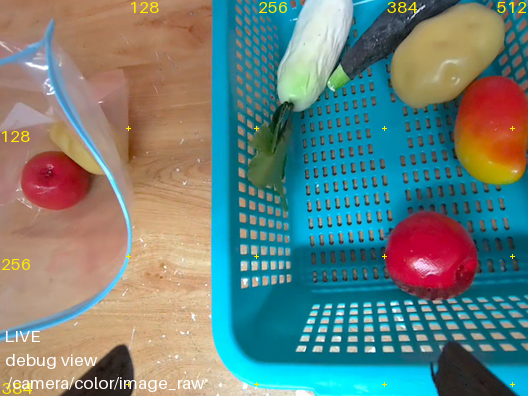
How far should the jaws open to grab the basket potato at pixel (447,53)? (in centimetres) 6.3
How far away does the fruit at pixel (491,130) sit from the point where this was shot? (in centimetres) 23.8
